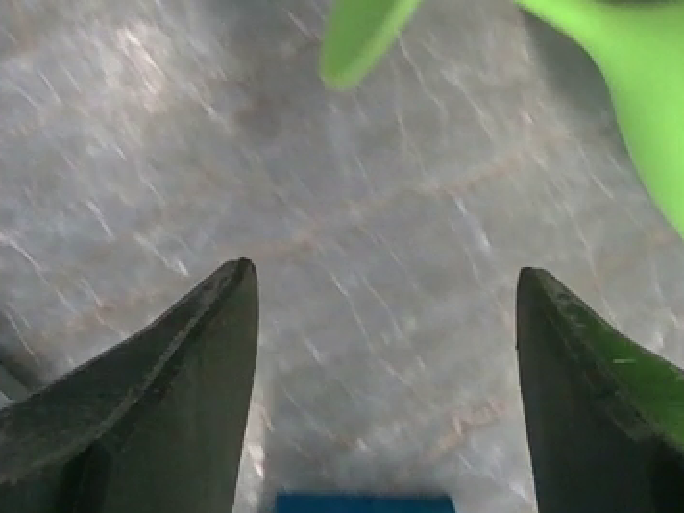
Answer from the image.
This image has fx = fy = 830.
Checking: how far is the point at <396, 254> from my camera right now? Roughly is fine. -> Approx. 25 centimetres
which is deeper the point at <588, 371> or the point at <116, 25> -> The point at <116, 25>
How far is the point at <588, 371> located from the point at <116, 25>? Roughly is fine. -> Approx. 16 centimetres
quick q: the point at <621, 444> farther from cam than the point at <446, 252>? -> No
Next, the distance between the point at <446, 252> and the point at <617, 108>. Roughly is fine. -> Approx. 8 centimetres
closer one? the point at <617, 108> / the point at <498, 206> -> The point at <617, 108>
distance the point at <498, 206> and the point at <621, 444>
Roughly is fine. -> Approx. 17 centimetres
